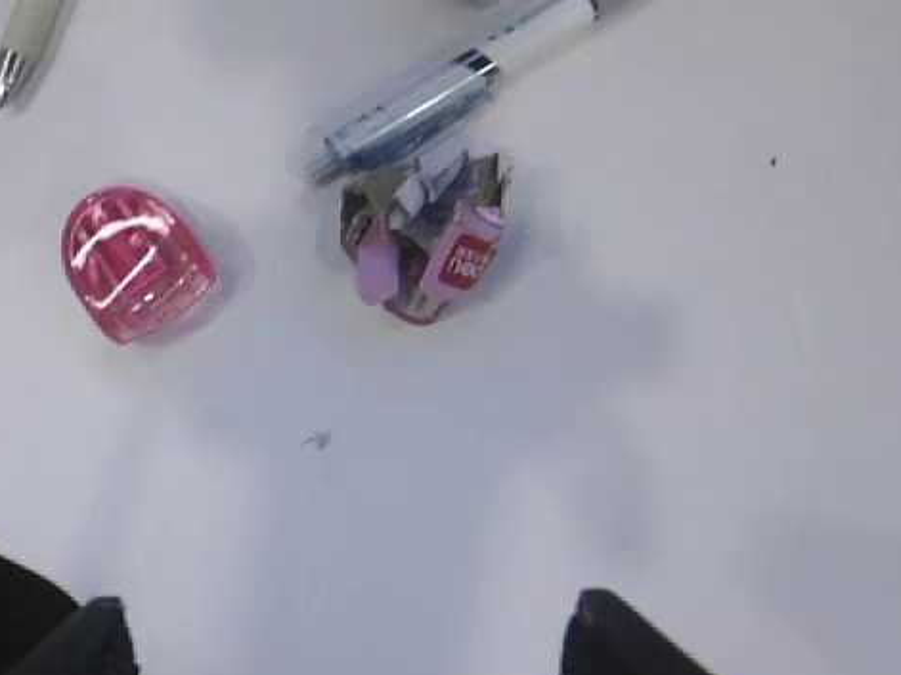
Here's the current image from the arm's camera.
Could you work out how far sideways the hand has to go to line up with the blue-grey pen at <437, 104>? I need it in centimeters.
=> right 3.1 cm
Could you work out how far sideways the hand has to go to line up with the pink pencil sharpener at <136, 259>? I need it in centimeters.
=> left 5.5 cm
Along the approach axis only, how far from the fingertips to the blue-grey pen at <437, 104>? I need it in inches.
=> 7.2 in
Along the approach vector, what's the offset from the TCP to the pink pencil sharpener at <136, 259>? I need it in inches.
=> 6.4 in
